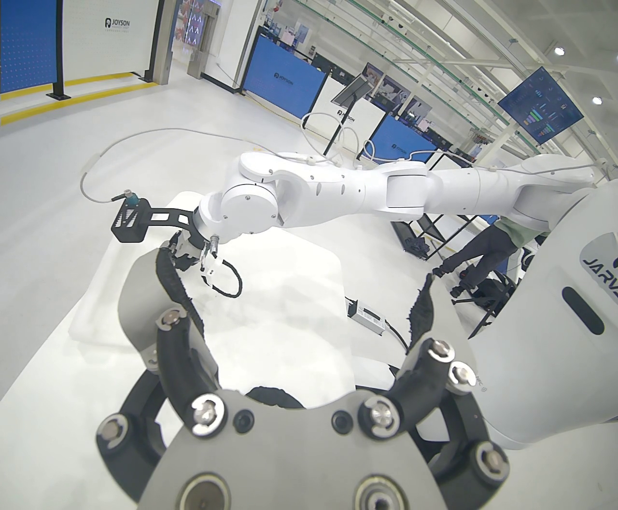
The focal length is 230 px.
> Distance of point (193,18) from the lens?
3.206 metres.
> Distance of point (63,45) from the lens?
1.615 metres.
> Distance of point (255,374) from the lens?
0.458 metres.
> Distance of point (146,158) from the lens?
1.793 metres.
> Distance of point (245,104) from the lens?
4.056 metres.
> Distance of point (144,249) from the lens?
0.497 metres.
